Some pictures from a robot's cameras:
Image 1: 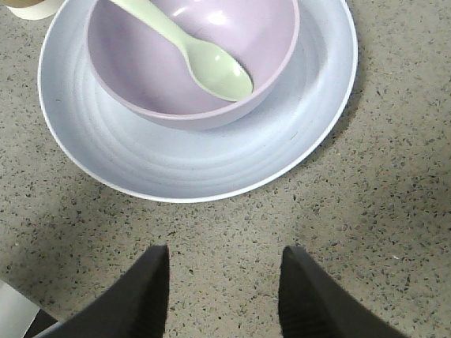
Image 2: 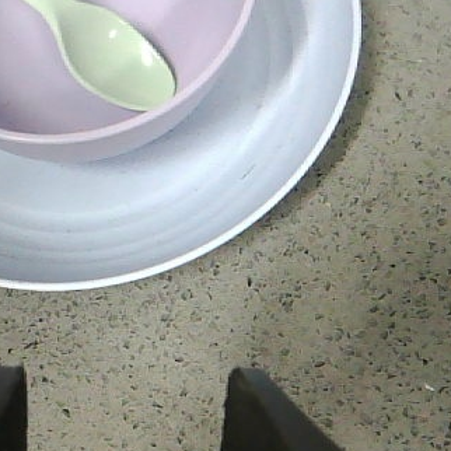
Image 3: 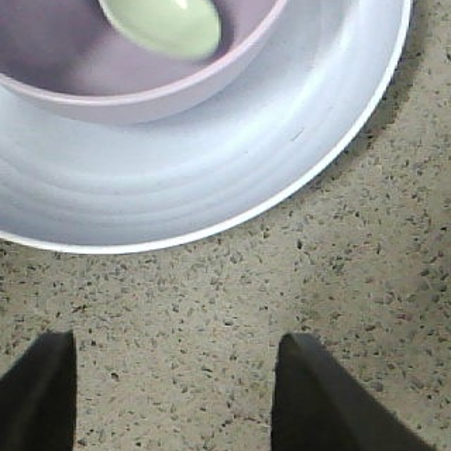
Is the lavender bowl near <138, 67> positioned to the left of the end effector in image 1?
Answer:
Yes
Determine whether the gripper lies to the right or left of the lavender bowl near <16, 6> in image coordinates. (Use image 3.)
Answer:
right
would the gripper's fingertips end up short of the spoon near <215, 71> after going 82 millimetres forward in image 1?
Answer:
Yes
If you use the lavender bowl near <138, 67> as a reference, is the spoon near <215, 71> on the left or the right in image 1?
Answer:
right
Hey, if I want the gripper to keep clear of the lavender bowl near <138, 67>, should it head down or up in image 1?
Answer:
down
